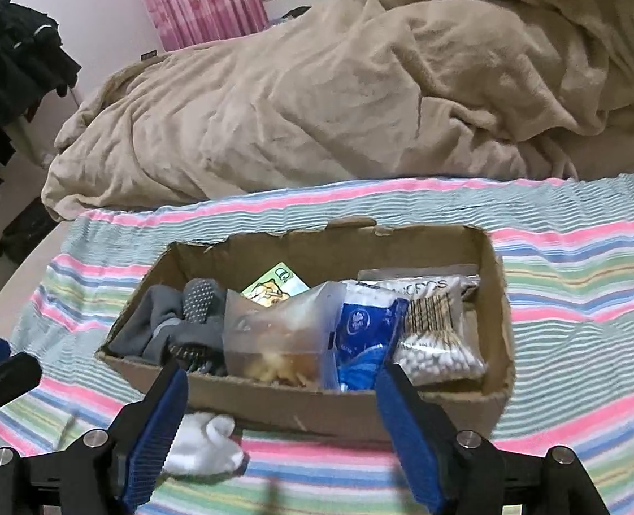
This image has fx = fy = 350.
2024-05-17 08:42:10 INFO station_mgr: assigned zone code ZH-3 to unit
<question>Depth estimate for the crumpled tan blanket @ (x=372, y=95), please.</question>
<answer>About 34.2 cm.</answer>
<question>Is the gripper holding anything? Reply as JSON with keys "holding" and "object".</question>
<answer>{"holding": false, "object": null}</answer>
<question>In the actual world, the spot @ (x=205, y=444) is how far from the crumpled tan blanket @ (x=372, y=95)?</question>
<answer>About 35.1 cm.</answer>
<question>Distance from the cardboard box @ (x=333, y=407) to the spot at pixel (x=395, y=100)?</question>
<answer>About 30.7 cm.</answer>
<question>Identify the one closer to the camera: the spot @ (x=205, y=444) or the green card @ (x=273, y=286).</question>
<answer>The spot @ (x=205, y=444).</answer>
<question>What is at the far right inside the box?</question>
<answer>It is a clear plastic pack of cotton swabs with white tips.</answer>
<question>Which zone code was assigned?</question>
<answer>The assigned zone code was ZH-3.</answer>
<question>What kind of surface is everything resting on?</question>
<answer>Everything rests on a striped, multicolored fabric sheet that looks like bedding.</answer>
